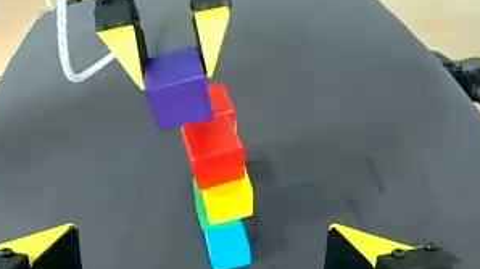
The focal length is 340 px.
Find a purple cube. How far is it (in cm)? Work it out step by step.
Location: (174, 78)
Endpoints: (168, 54), (185, 123)
Apparent size = sqrt((185 - 168)^2 + (123 - 54)^2) = 71 px
True size ≈ 3.9 cm
Depth = focal length * true size / apparent size = 340 * 3.9 / 71 = 18.7 cm
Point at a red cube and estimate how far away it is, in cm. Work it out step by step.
Location: (213, 145)
Endpoints: (188, 158), (241, 143)
Apparent size = sqrt((241 - 188)^2 + (158 - 143)^2) = 55 px
True size ≈ 3.1 cm
Depth = focal length * true size / apparent size = 340 * 3.1 / 55 = 19.2 cm
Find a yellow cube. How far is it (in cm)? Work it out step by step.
Location: (227, 202)
Endpoints: (205, 207), (251, 191)
Apparent size = sqrt((251 - 205)^2 + (207 - 191)^2) = 49 px
True size ≈ 3.0 cm
Depth = focal length * true size / apparent size = 340 * 3.0 / 49 = 20.8 cm
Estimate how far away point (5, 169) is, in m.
0.35
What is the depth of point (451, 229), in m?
0.24
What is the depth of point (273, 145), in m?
0.34
